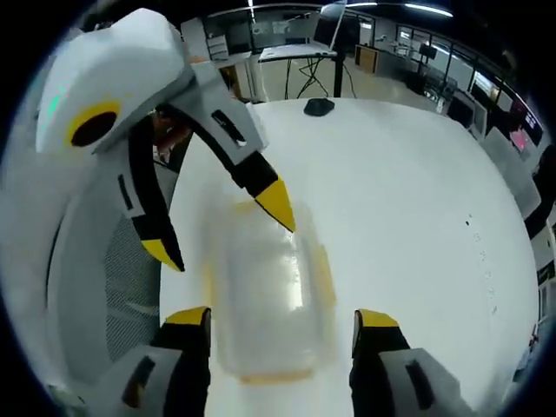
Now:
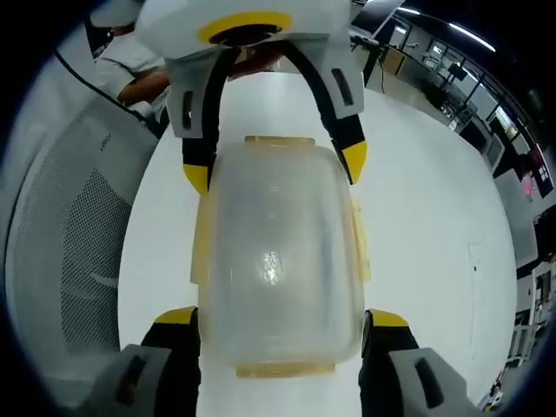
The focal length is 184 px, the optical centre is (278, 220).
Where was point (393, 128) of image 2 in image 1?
[364, 125]
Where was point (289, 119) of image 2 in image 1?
[277, 140]
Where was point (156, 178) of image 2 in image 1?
[184, 199]
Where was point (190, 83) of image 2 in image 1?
moved
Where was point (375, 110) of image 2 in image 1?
[347, 115]
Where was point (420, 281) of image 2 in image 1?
[407, 237]
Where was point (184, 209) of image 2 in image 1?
[211, 216]
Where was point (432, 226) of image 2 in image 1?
[410, 193]
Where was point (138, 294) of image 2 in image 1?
[179, 284]
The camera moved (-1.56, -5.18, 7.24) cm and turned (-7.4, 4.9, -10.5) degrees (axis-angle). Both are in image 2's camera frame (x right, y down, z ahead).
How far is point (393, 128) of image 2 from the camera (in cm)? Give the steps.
In image 1: (364, 125)
Lens distortion: too large to triangulate
Estimated depth ≈ 30.0 cm
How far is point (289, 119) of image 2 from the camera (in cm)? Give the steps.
In image 1: (277, 140)
Lens distortion: too large to triangulate
Estimated depth ≈ 26.9 cm
